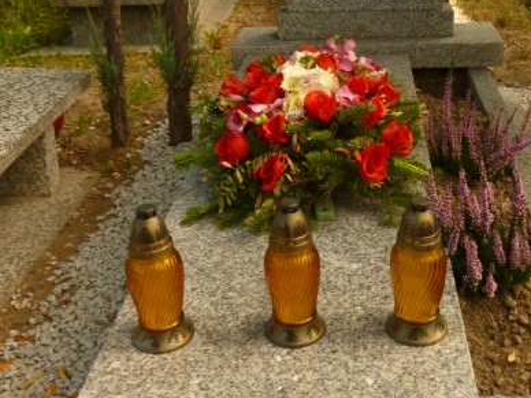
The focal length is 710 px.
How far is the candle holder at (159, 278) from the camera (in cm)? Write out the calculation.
Edge pixels: (149, 203), (165, 353)
Actual span ≈ 24.3 cm
Span in the image = √((165 − 149)² + (353 − 203)²) = 151 px
Depth = focal length × actual span ÷ span in the image = 710 × 24.3 ÷ 151 = 114.3 cm
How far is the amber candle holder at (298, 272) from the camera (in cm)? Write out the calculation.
Edge pixels: (293, 198), (295, 348)
Actual span ≈ 24.2 cm
Span in the image = √((295 − 293)² + (348 − 198)²) = 150 px
Depth = focal length × actual span ÷ span in the image = 710 × 24.2 ÷ 150 = 114.5 cm
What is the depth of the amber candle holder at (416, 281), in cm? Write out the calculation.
Edge pixels: (416, 198), (416, 346)
Actual span ≈ 23.7 cm
Span in the image = 346 − 198 = 148 px
Depth = focal length × actual span ÷ span in the image = 710 × 23.7 ÷ 148 = 113.7 cm
